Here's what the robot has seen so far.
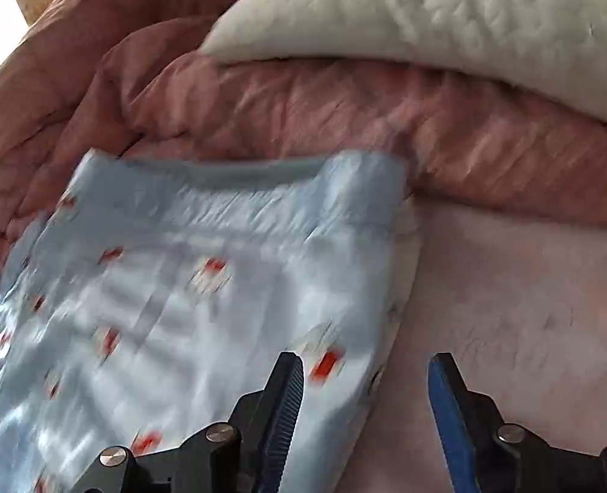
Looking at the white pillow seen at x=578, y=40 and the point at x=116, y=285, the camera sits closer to the white pillow seen at x=578, y=40.
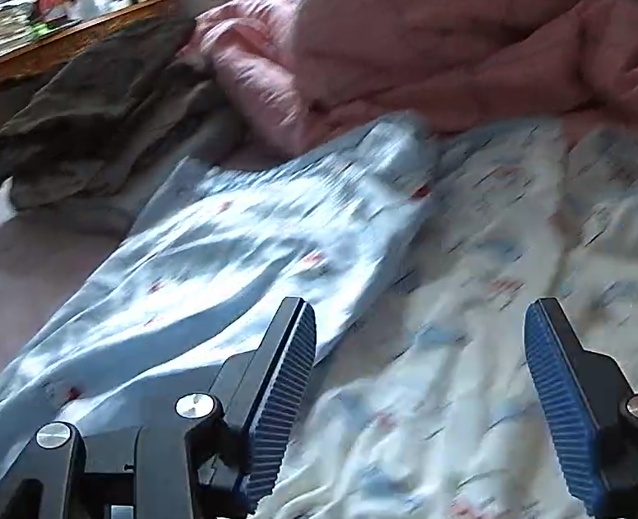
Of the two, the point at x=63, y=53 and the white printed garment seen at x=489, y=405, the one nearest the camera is the white printed garment seen at x=489, y=405.
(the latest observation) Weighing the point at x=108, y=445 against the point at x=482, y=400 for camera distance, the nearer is the point at x=108, y=445.
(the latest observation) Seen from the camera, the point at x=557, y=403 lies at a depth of 8.5 centimetres.
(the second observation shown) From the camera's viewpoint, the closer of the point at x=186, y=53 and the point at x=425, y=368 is the point at x=425, y=368.
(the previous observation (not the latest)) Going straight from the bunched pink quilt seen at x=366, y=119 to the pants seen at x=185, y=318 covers 15.3 centimetres.
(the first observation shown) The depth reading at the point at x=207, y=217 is 25.4 centimetres.
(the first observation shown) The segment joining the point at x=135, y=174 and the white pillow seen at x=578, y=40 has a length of 30.9 centimetres.
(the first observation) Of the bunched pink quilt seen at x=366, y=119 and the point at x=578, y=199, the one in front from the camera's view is the point at x=578, y=199.
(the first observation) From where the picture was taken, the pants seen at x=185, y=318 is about 20.1 centimetres away.
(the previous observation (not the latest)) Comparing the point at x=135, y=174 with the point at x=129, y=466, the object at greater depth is the point at x=135, y=174.
